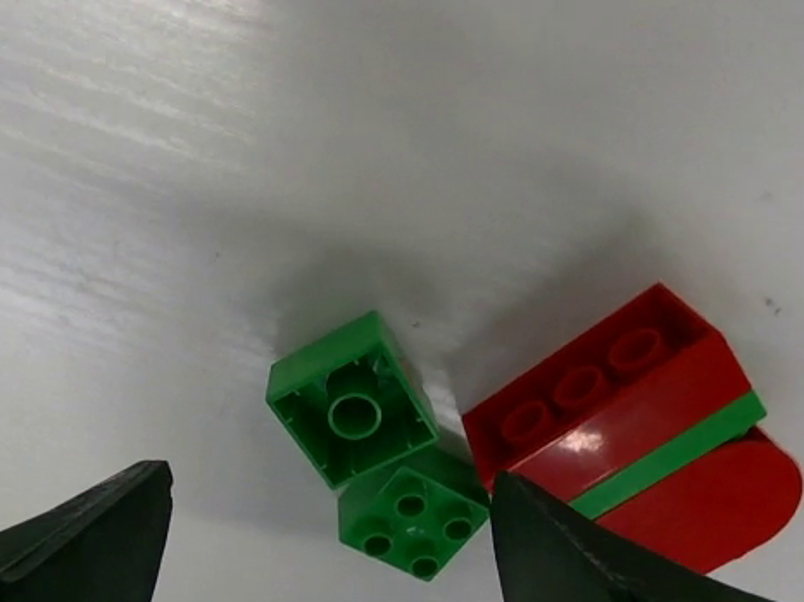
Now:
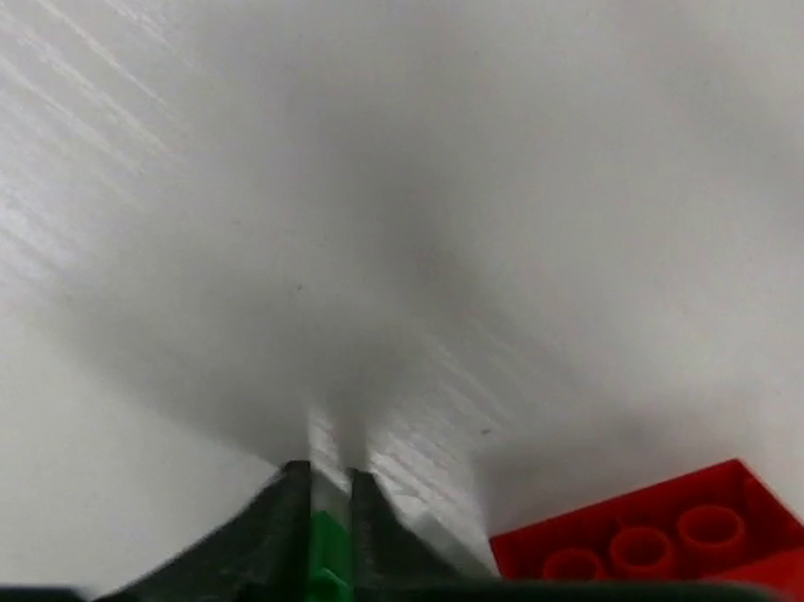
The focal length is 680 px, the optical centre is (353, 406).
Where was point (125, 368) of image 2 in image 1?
[120, 358]
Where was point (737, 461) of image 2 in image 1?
[659, 284]
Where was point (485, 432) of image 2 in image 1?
[418, 325]
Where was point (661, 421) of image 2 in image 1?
[571, 271]
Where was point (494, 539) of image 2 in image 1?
[464, 416]
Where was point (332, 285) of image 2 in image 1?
[244, 245]
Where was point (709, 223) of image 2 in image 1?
[533, 87]
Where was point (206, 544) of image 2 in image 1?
on the gripper
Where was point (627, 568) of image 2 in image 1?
[564, 404]
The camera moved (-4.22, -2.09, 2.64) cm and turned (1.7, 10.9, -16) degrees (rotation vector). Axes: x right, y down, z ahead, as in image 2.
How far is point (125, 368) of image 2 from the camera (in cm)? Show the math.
Same point in image 1: (120, 358)
Lens distortion: small
Corrected for the turn = (120, 358) rotated by (-1.7, -10.9, 16) degrees = (-12, 288)
Shift in x = -12 - 125 = -137 px
Pixels from centre = -12 - 353 = -365 px
Depth = (focal length * move right - pixels from centre * move ahead) / shift = (680 * (-4.22) - (-365) * 2.64) / (-137) = (-2869.6 - (-963.6)) / (-137) = -1906 / (-137) = 13.9 cm
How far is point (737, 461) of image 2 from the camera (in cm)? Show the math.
Same point in image 1: (659, 284)
Lens distortion: small
Corrected for the turn = (659, 284) rotated by (-1.7, -10.9, 16) degrees = (532, 377)
Shift in x = 532 - 737 = -205 px
Pixels from centre = 532 - 353 = 179 px
Depth = (focal length * move right - pixels from centre * move ahead) / shift = (680 * (-4.22) - 179 * 2.64) / (-205) = (-2869.6 - 472.56) / (-205) = -3342.16 / (-205) = 16.3 cm
